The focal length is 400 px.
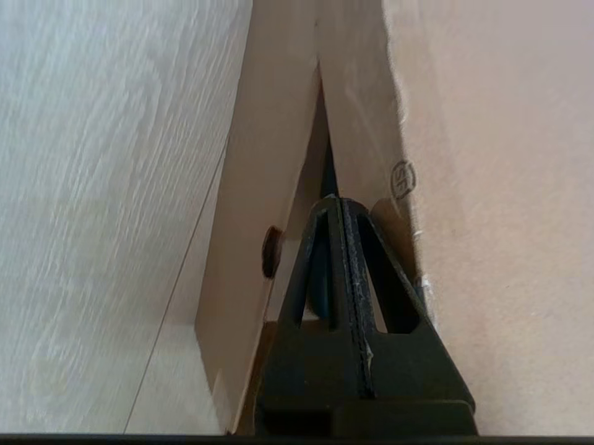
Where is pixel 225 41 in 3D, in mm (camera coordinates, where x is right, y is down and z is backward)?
(-52, -131, -292)

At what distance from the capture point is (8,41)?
245mm

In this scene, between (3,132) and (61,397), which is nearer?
(3,132)

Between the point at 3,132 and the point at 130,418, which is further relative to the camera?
the point at 130,418

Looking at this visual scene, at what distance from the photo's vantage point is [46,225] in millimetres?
297

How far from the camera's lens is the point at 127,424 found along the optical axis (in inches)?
16.08

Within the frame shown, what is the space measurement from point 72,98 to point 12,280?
14.6cm

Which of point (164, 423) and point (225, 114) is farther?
point (164, 423)

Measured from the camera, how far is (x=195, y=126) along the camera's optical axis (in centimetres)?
31.0

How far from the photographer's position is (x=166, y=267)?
1.155ft

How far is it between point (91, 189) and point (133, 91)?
79 millimetres

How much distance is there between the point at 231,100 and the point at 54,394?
0.991ft

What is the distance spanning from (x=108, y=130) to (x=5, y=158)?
66mm

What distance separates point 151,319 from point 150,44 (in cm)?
23.2

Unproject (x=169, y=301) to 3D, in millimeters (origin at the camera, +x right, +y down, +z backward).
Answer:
(-116, 72, -368)

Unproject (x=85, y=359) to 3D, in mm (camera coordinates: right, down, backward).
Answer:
(-188, 122, -356)

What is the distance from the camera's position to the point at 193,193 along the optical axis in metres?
0.333

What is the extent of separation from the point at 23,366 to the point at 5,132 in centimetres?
19.7

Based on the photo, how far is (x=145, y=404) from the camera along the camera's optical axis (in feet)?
1.337

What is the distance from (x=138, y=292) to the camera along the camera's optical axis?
351mm

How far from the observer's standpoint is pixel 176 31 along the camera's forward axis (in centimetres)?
27.8
